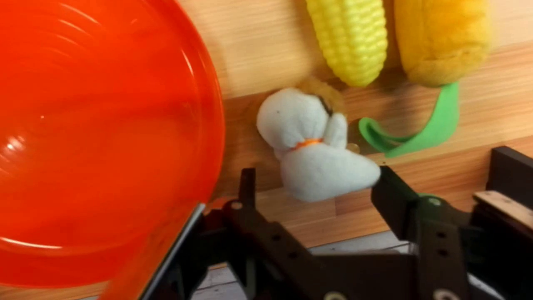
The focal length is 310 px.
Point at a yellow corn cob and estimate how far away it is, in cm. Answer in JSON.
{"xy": [353, 41], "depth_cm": 13.8}
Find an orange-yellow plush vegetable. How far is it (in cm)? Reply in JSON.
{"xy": [441, 37], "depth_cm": 13.6}
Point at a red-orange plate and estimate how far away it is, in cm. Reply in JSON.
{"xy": [104, 124], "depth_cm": 16.6}
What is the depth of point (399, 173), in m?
0.198
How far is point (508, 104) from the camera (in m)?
0.190
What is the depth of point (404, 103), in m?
0.181
